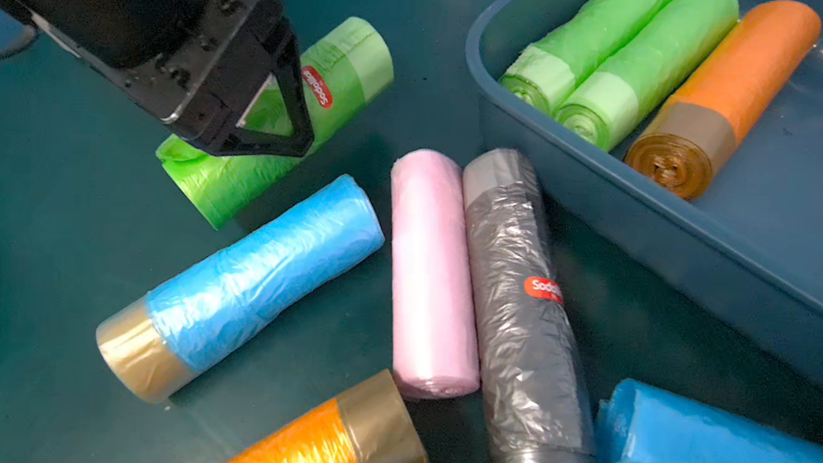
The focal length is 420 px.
1. Scanning the image like a line of Arabic text, which would you come to first, the grey roll located at column 521, row 316 or the green roll located at column 348, row 70?
The grey roll.
2. To drag a cursor across this photo from the pink roll located at column 432, row 276 to the blue roll located at column 256, row 283, which way would you move the mouse, left or right?
Left.
3. Which is safer from a crop that removes the top part of the photo, the green roll located at column 348, row 70 or the blue roll located at column 256, row 283?
The blue roll.
4. Printed on a clear overhead transparency and flipped over, which side of the green roll located at column 348, row 70 would the grey roll located at column 521, row 316 show up on, left or right?
Left.
